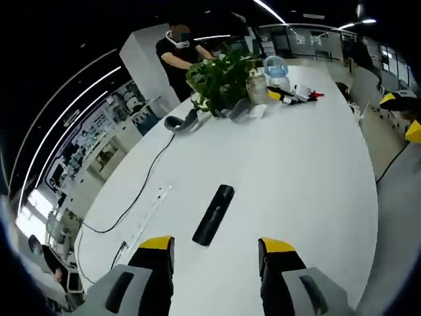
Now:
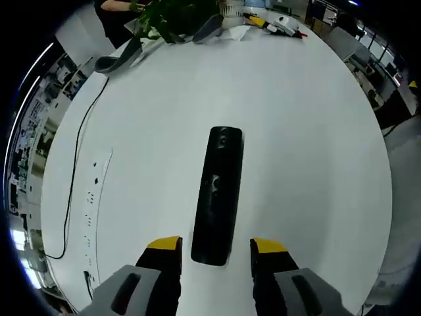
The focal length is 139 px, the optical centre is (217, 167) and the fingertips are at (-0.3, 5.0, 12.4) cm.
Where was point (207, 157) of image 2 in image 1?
[216, 196]
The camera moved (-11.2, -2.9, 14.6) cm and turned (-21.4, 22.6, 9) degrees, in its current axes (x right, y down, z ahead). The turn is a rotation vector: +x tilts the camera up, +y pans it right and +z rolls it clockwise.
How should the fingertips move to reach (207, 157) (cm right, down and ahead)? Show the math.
Same point in image 1: (216, 196)
Lens distortion: small
Without the rotation = (216, 196) rotated by (21.4, -22.6, -9) degrees = (159, 148)
Shift in x = 159 - 207 = -48 px
Pixels from centre = 159 - 217 = -58 px
Depth = (focal length * move right - pixels from centre * move ahead) / shift = (139 * (-11.2) - (-58) * 14.6) / (-48) = (-1556.8 - (-846.8)) / (-48) = -710 / (-48) = 14.8 cm
Right of the camera = (x - centre x) * depth / focal length = (207 - 217) * 14.8 / 139 = -1.1 cm
Down from the camera = (y - centre y) * depth / focal length = (157 - 167) * 14.8 / 139 = -1.1 cm
From the fingertips = (right, down, depth) - fingertips = (-1.1, -1.1, 14.8) - (-0.3, 5.0, 12.4) = (-0.8, -6.1, 2.4) cm
Is that point where the fingertips would close? no
